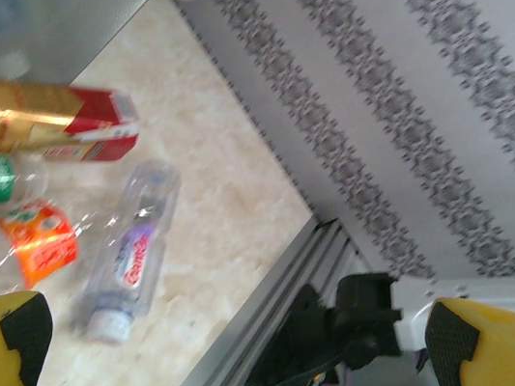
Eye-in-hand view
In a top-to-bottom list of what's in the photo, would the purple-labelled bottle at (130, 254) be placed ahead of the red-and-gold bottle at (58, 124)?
no

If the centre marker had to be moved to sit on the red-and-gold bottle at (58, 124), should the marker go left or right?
left

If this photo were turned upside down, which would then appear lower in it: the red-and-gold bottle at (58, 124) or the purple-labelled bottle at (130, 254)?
the red-and-gold bottle

